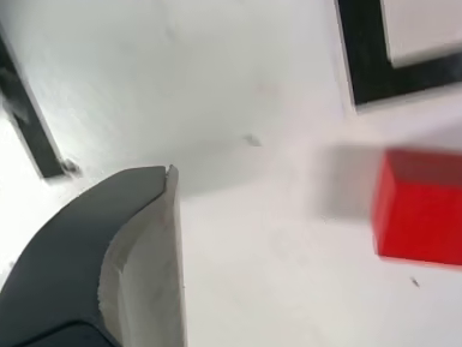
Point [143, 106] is 0.0 centimeters above the table.
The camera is 23.5 centimeters above the table.
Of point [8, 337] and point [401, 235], point [401, 235] is lower.
